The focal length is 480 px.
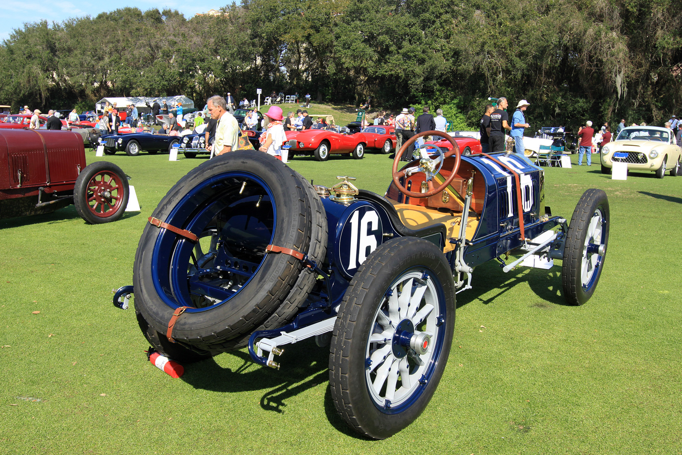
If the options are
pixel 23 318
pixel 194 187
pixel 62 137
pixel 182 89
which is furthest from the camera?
pixel 182 89

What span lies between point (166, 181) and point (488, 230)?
34.1ft

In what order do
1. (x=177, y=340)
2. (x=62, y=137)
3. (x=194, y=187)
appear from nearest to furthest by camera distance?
(x=177, y=340), (x=194, y=187), (x=62, y=137)

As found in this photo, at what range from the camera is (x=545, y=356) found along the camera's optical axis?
3.73 meters

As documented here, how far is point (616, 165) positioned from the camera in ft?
46.8

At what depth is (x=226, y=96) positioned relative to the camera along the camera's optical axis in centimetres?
5244

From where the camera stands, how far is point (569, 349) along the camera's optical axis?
3.84m

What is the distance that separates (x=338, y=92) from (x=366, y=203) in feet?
191

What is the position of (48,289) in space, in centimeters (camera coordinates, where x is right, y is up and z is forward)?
(-299, -63, 493)

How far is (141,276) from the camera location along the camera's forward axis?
294 cm

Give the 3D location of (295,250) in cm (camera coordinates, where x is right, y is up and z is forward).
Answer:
(-24, -12, 257)

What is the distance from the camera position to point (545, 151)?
18312 millimetres

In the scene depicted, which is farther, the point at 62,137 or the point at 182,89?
the point at 182,89

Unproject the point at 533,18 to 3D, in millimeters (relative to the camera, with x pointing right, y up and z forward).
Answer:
(13921, 15138, 34906)

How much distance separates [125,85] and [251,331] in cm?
6696

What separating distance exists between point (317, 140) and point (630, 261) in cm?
1325

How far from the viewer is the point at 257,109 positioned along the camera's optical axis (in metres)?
44.6

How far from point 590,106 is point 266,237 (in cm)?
3575

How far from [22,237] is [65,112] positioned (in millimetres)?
43550

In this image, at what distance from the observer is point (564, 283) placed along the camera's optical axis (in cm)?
457

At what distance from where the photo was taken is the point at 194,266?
140 inches

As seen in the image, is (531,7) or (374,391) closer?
(374,391)
